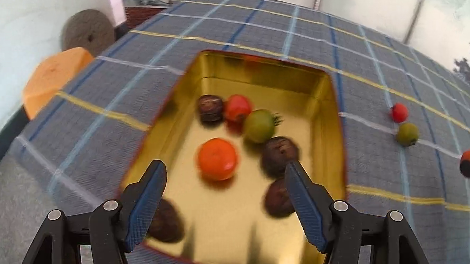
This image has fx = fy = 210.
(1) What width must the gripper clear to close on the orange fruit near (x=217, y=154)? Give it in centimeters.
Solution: 3.7
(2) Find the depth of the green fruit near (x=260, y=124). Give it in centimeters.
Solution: 21.1
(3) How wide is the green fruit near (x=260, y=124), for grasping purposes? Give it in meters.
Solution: 0.033
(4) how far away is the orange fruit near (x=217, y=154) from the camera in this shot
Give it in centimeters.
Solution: 18.2
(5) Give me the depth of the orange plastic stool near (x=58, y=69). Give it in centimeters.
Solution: 61.5
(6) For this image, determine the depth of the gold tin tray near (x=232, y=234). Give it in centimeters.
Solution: 16.1
